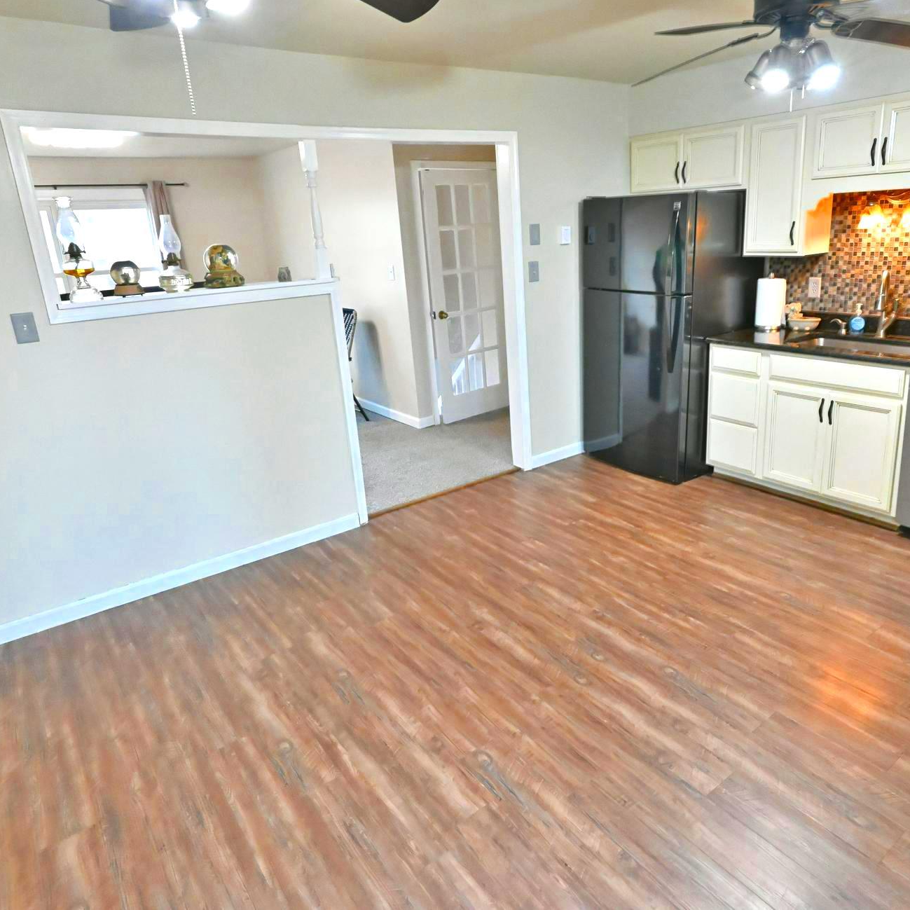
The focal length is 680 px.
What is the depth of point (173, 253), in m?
3.027
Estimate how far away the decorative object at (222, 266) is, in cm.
323.9
